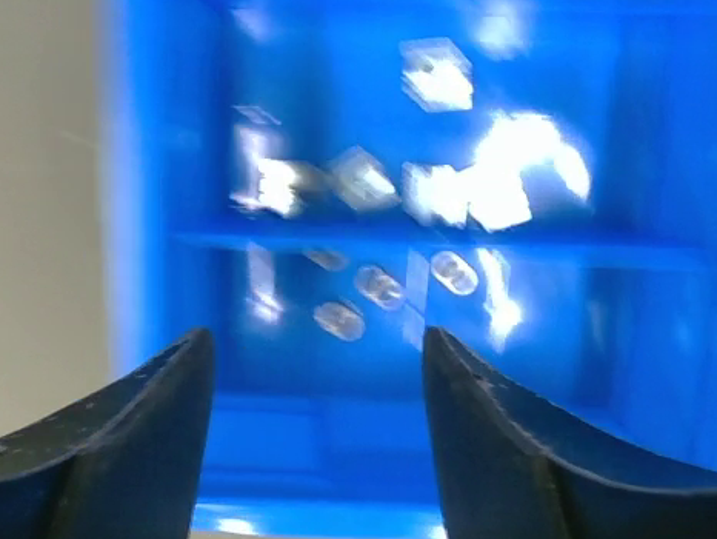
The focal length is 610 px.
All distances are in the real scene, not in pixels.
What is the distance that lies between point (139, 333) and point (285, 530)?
0.271ft

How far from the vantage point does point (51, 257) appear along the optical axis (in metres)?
0.26

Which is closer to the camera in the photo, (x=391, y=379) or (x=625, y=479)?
(x=625, y=479)

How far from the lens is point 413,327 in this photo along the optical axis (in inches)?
10.60

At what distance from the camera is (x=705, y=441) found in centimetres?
20.9

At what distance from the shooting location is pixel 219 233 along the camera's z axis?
20.9cm

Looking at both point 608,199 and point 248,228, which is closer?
point 248,228

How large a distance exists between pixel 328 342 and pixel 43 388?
0.14 meters

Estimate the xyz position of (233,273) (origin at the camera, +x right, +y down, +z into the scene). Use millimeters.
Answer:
(-55, 2, 262)

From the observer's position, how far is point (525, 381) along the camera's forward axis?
27.5cm

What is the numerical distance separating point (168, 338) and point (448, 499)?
10.8 centimetres

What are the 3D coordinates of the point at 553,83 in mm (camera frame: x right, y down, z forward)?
(80, -76, 248)

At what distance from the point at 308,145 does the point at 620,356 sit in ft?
0.54

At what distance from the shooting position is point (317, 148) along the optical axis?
25.2cm

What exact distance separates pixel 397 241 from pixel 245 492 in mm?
104

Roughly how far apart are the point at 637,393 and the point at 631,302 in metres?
0.04

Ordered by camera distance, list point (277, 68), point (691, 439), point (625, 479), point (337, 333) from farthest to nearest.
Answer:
1. point (337, 333)
2. point (277, 68)
3. point (691, 439)
4. point (625, 479)

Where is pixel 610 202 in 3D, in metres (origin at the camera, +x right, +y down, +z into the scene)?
(0.106, -0.028, 0.258)

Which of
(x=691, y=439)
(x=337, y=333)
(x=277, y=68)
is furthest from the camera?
(x=337, y=333)

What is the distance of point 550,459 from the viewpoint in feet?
0.24

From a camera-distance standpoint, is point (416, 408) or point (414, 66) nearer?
point (414, 66)

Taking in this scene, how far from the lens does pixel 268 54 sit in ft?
0.80

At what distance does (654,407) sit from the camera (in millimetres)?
244
